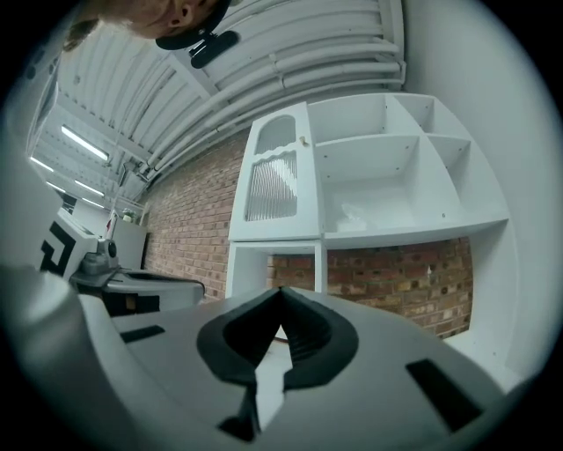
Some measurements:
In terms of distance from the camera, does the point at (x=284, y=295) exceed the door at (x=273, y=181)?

nope

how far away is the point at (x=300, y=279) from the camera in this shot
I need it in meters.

0.570 m

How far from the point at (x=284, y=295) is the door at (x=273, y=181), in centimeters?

37.7 cm

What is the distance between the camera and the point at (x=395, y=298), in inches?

15.5 in

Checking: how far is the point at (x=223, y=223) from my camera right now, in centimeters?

86.7 cm

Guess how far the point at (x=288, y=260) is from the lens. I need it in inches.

24.4 in

